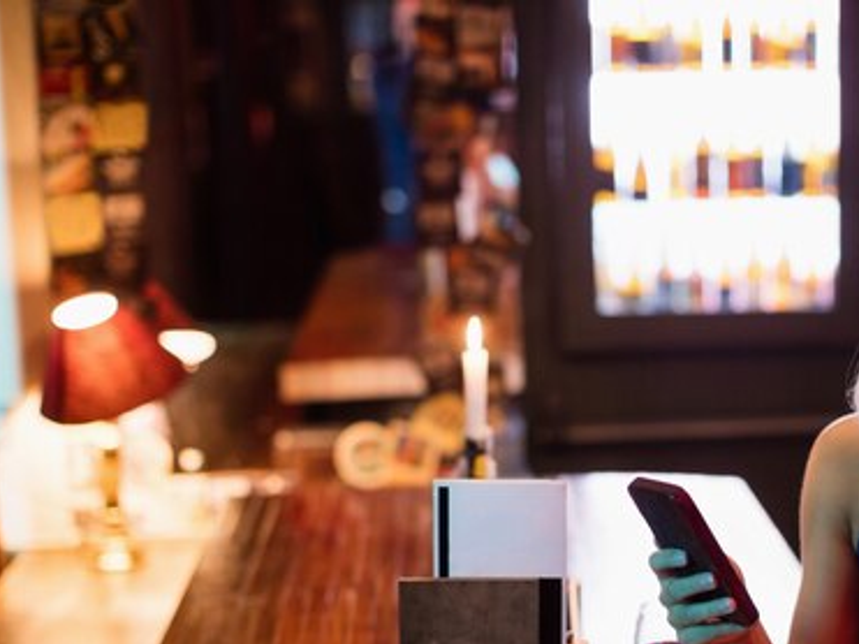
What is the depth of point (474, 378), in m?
2.972
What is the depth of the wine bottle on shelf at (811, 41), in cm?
512.9
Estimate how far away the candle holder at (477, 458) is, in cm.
303.1
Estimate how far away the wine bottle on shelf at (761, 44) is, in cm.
509.4
